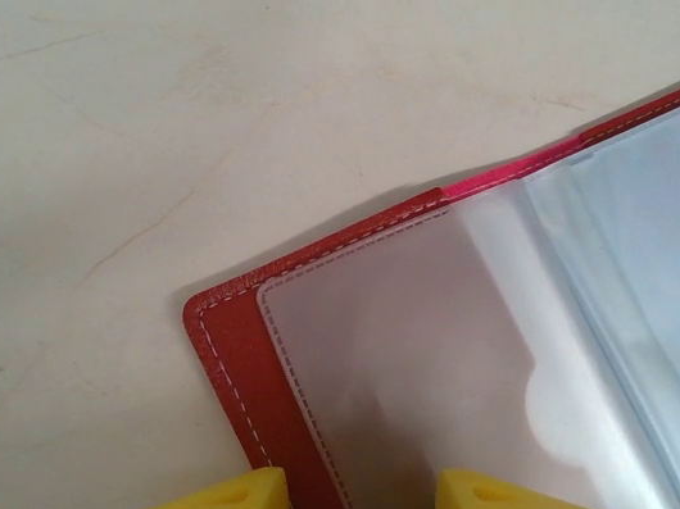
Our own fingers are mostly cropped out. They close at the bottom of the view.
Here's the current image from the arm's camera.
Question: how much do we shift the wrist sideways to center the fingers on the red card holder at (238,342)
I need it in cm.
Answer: From here, 2.4cm to the left.

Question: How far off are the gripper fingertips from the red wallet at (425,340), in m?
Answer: 0.034m, roughly.

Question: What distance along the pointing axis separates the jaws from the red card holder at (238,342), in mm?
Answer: 17mm more.

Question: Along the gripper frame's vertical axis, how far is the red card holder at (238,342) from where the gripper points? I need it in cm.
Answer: Shift 2.2cm up.

